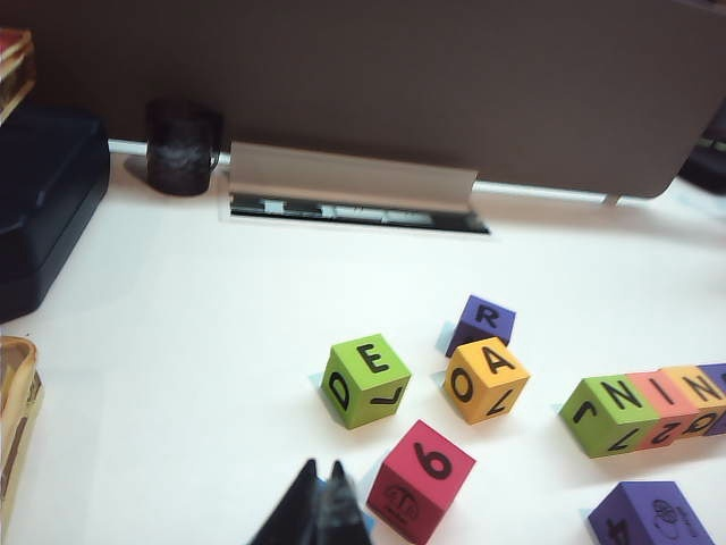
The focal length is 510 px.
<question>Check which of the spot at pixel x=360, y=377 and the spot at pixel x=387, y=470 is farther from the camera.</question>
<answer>spot at pixel x=360, y=377</answer>
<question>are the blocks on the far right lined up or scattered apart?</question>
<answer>the ones with letters on top are lined up side by side in a row, with a separate purple block in front of them.</answer>
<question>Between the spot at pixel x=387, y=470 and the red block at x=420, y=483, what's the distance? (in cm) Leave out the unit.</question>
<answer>2.3</answer>
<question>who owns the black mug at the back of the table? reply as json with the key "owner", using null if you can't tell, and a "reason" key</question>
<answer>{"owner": null, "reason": "can't tell who owns the mug from the photo"}</answer>
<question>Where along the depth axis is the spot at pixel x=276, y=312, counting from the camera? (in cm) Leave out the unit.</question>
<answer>50.9</answer>
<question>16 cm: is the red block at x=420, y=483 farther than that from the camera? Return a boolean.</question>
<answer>true</answer>
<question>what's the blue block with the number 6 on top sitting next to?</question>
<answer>the block with the 6 on top is actually red or pinkish, not blue.</answer>
